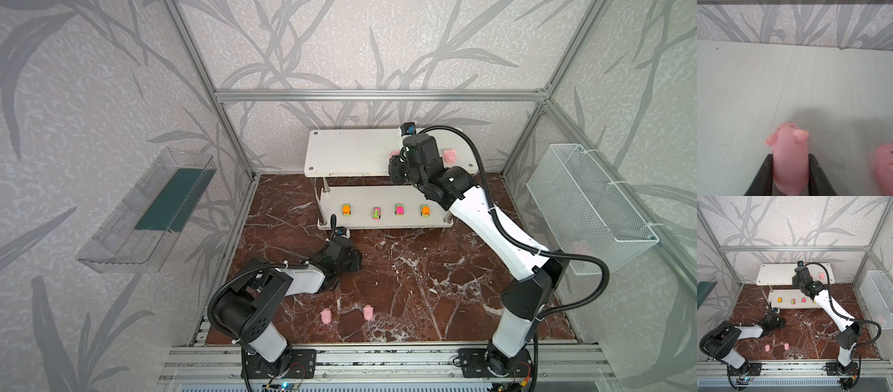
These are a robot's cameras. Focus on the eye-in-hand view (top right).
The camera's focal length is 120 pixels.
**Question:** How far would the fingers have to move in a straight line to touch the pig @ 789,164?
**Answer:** approx. 1.9 centimeters

